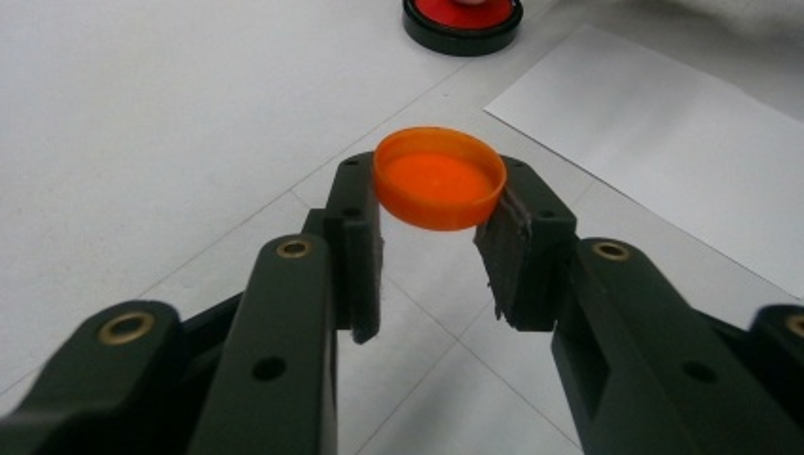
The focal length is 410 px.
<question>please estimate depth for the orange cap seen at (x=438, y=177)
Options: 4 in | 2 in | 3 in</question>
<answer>4 in</answer>
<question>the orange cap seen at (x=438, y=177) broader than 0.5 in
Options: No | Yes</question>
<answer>Yes</answer>
